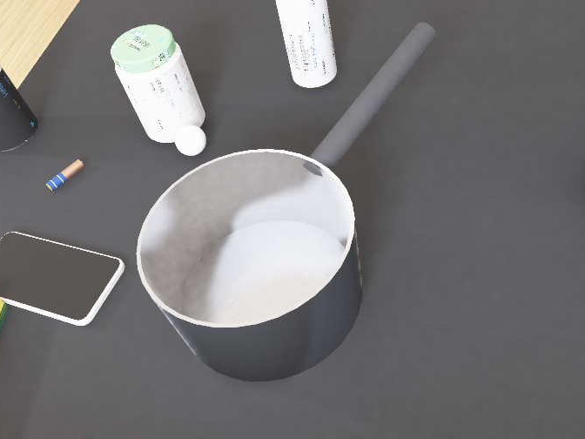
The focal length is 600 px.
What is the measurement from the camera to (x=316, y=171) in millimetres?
491

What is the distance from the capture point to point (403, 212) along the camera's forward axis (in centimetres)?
56.0

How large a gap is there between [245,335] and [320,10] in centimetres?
37.0

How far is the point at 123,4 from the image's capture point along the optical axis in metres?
0.898

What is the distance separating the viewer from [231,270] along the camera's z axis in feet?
1.803

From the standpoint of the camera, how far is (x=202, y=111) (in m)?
0.683

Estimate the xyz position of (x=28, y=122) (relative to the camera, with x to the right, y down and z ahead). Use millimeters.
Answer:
(-314, -115, 719)

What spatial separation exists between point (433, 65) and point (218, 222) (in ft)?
1.050

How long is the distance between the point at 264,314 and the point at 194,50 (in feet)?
1.394

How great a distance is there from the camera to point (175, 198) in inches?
19.95

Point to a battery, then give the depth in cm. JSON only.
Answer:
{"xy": [65, 174], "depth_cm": 66.7}

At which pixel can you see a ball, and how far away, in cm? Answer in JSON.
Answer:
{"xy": [191, 140], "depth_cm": 63.7}

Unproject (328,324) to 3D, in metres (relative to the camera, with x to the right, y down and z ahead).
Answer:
(0.027, 0.079, 0.450)

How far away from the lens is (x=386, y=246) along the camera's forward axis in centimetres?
54.0

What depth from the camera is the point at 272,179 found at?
0.533m

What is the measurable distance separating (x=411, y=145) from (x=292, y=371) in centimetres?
27.1
